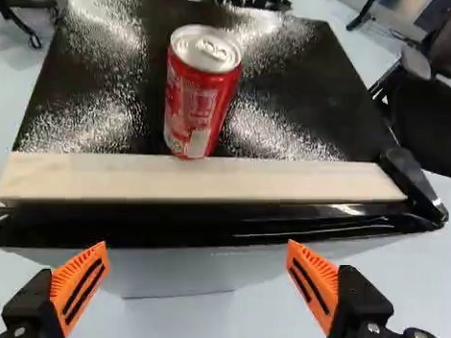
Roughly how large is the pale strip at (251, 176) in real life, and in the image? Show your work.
Real size ≈ 40.7 cm
Edges: (1, 177), (387, 176)
Size in pixels = √((387 - 1)² + (177 - 176)²) = 386 px
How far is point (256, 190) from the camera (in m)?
0.232
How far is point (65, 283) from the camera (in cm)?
13.0
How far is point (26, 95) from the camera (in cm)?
127.6
